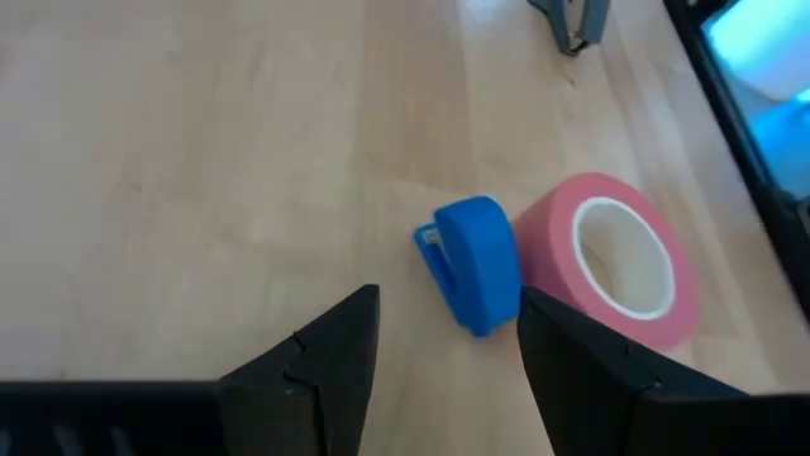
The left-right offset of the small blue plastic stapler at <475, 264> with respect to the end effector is 8 mm to the right.
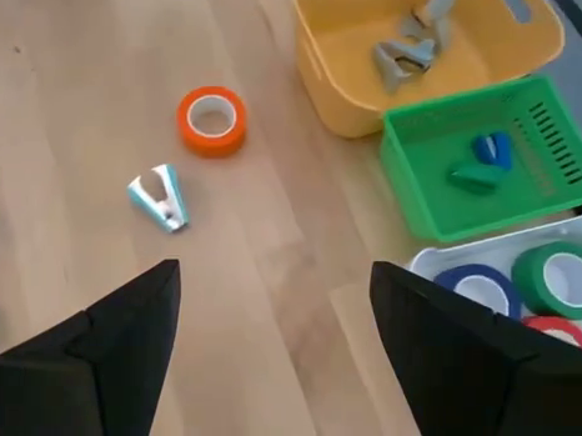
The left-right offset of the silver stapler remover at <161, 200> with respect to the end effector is 81 mm to the left.
